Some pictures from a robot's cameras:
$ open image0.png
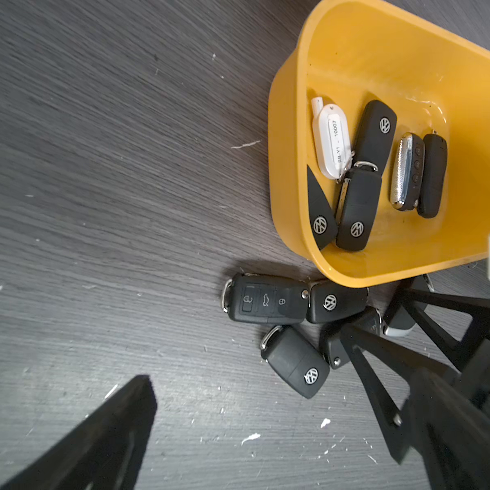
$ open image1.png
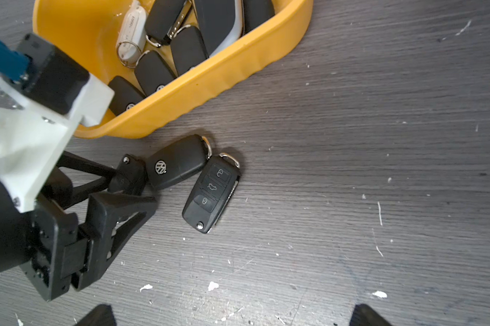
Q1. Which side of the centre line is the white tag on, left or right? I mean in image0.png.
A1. Right

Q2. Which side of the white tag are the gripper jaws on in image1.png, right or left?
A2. Right

